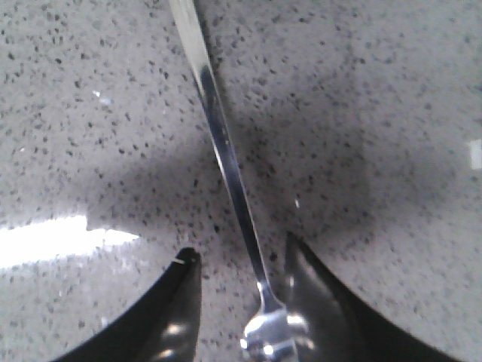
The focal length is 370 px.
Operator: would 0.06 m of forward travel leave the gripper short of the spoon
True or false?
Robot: False.
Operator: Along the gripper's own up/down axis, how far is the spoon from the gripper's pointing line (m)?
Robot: Down: 0.055 m.
